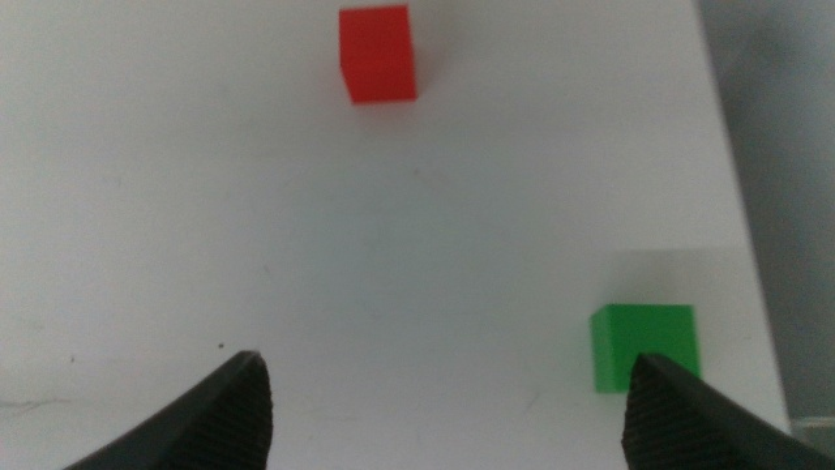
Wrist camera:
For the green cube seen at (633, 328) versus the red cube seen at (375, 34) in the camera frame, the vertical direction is down.
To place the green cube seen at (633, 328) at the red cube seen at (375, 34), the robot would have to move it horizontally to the left in the image.
